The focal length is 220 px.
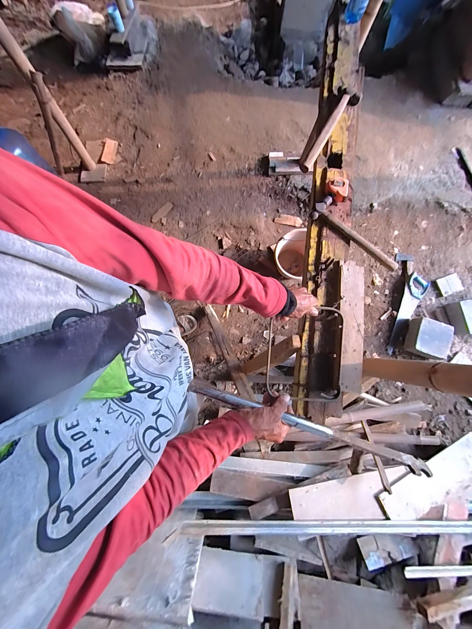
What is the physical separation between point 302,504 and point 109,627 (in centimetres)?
86.4

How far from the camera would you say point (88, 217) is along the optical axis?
0.23 meters

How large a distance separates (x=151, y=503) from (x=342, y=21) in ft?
5.00

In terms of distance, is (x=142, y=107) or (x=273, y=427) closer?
(x=273, y=427)

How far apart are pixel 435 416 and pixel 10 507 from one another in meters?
1.97

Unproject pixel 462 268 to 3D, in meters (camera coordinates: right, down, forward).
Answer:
(1.637, -0.335, 1.624)

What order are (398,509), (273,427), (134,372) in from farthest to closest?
(398,509)
(273,427)
(134,372)

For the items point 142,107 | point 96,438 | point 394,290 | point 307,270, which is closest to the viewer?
point 96,438

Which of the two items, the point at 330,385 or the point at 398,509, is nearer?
the point at 330,385

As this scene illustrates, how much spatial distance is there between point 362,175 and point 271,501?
2.10m

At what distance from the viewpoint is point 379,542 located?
3.750ft

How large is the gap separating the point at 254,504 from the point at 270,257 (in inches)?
55.40

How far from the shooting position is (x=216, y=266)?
0.37 metres

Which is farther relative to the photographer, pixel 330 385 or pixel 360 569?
pixel 360 569

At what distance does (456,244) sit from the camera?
165.3 centimetres

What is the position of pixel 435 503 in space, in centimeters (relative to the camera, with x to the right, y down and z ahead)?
(99.3, 94.1, 111.8)

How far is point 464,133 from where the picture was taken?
1.77m

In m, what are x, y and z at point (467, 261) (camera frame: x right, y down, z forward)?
(1.677, -0.386, 1.632)

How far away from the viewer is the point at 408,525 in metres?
1.04

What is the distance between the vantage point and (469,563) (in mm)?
1092

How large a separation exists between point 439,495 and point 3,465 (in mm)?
1746

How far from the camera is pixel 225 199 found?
1.64 meters

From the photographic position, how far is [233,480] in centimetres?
112.8
